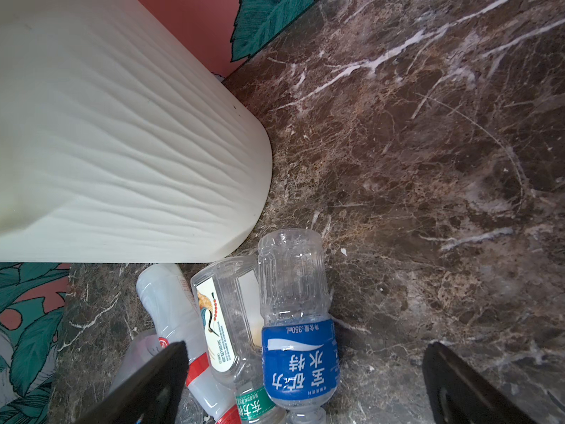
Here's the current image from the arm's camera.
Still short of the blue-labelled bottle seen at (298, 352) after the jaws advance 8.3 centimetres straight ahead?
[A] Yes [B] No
[B]

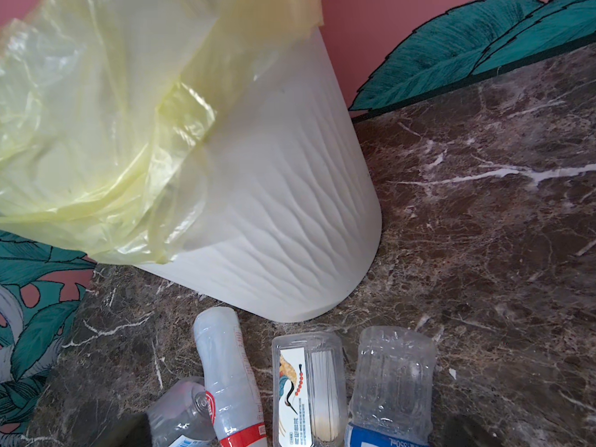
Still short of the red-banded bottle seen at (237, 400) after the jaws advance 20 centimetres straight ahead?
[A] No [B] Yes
[A]

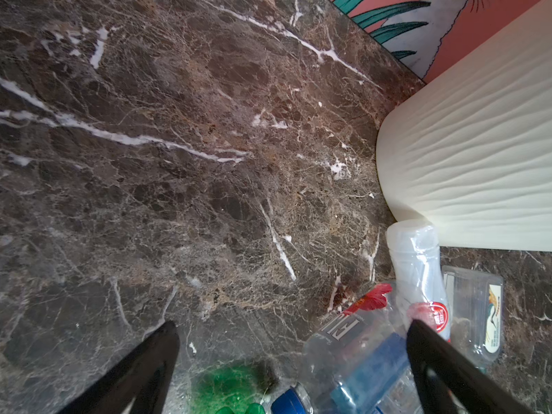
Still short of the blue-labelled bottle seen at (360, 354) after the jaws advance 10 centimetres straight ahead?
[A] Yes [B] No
[B]

